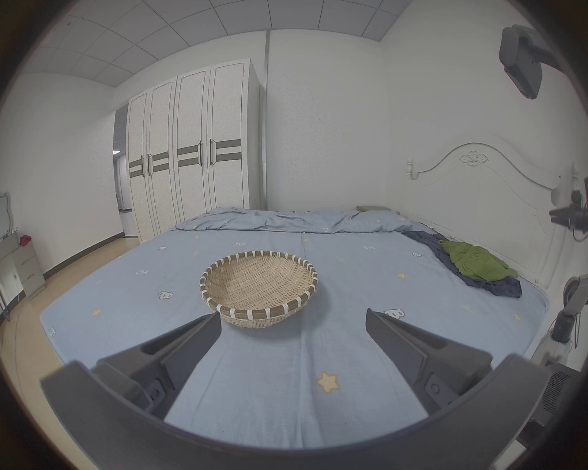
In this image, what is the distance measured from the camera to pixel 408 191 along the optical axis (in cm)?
132.3

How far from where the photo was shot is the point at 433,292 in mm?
363

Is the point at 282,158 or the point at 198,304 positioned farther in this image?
the point at 282,158

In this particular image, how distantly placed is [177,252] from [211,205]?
918 millimetres

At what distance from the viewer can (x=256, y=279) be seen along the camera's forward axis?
1.491 ft

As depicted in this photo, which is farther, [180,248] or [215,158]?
[215,158]

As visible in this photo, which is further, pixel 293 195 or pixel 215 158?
pixel 293 195

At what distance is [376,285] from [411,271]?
18.9 cm

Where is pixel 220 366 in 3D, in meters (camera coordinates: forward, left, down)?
(0.204, 0.122, 0.222)

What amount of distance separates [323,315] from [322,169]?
1.780 meters

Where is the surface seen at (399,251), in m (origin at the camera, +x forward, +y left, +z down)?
(0.651, -0.492, 0.073)

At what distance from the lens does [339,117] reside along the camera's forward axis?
158.8 cm

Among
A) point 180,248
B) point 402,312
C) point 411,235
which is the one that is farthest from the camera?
point 411,235

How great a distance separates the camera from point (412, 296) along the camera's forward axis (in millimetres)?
364

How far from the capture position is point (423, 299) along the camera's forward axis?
0.346m

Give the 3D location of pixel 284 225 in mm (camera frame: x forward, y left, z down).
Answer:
(938, 55, -57)

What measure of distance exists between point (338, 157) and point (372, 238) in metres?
1.345

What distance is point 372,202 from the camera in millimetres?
1916

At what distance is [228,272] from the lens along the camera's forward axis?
0.435 m

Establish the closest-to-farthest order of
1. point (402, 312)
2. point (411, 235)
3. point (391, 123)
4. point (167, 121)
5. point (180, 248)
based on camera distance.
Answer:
point (402, 312)
point (180, 248)
point (411, 235)
point (167, 121)
point (391, 123)

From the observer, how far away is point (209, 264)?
1.774 feet

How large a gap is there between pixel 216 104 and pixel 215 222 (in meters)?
1.135

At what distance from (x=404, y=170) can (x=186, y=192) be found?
2.235 metres
